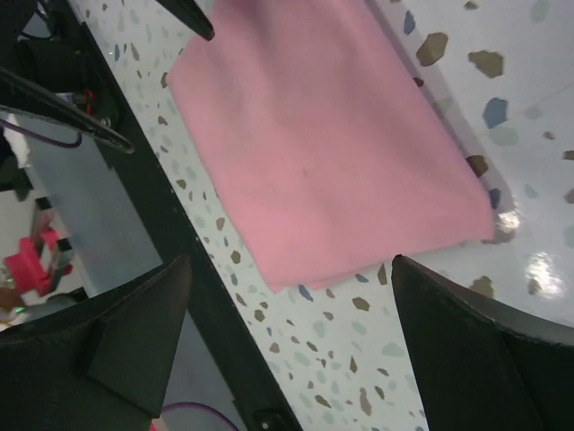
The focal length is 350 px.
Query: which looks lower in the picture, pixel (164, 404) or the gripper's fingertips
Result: Pixel (164, 404) is lower in the picture.
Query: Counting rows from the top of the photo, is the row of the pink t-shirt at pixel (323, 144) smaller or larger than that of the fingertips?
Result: The row number is smaller for the pink t-shirt at pixel (323, 144).
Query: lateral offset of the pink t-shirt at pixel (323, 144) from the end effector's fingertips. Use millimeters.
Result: 21 millimetres to the right to line up with the pink t-shirt.
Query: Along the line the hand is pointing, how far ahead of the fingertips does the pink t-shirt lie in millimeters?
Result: Looks like 116 millimetres.
